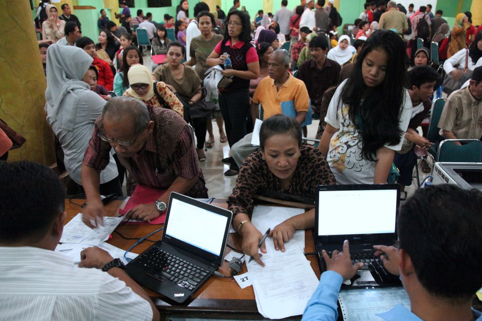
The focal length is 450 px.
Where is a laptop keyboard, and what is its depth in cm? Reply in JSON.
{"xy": [172, 267], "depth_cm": 143.4}
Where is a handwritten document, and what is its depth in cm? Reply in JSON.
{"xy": [87, 233], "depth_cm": 163.3}
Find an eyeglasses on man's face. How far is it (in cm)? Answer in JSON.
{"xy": [121, 142], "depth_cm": 163.3}
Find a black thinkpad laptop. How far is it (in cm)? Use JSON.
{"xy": [184, 248], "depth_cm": 149.7}
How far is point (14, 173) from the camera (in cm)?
112.0
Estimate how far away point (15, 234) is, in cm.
109.6
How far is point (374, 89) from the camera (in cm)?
176.8
